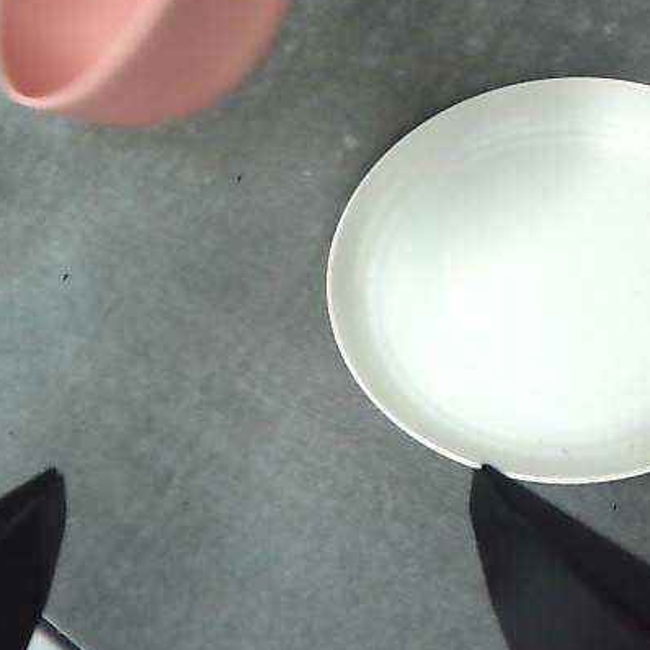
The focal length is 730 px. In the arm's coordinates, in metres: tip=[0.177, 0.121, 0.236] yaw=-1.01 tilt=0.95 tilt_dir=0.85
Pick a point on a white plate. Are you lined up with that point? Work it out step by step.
White plate: pixel (554, 263)
Where the gripper would land if lowered vertically: (458, 639)
Gap right in the image: about 0.064 m
Gap up in the image: about 0.159 m
Image right, in the arm's axes = (cos(yaw), sin(yaw)) = (cos(-1.01), sin(-1.01)) = (0.532, -0.847)
Image up, in the arm's axes = (-sin(yaw), cos(yaw)) = (0.847, 0.532)
Move = gap right * image right + gap up * image up = 0.064 * (0.532, -0.847) + 0.159 * (0.847, 0.532) = (0.169, 0.030) m
New position = tip + move = (0.177, 0.121) + (0.169, 0.030) = (0.346, 0.151) m
Length of the move = sqrt(0.169^2 + 0.030^2) = 0.172 m
Lined up (within 0.02 m)? 0.172 >= 0.02, so no
